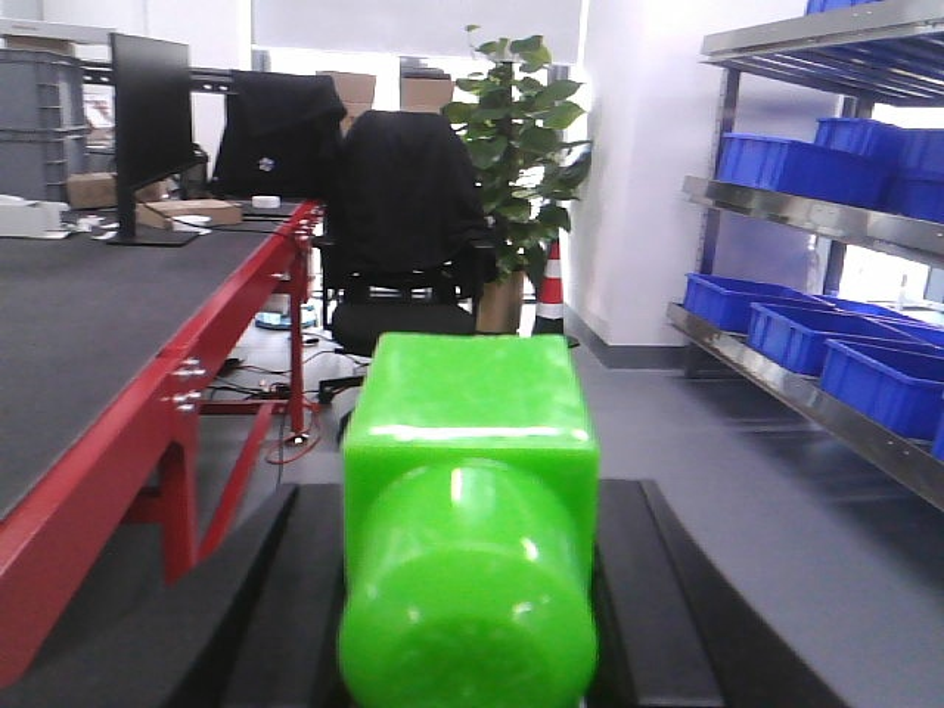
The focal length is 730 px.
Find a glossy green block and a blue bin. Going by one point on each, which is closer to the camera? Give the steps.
Glossy green block: at (474, 456), depth ≈ 8.9 cm
Blue bin: at (893, 384), depth ≈ 189.4 cm
Compare the depths: 8.9 < 189.4
Answer: glossy green block
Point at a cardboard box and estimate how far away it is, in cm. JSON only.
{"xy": [155, 213], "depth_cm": 191.6}
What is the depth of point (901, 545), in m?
2.036
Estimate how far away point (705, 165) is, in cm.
305.1
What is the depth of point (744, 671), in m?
0.074
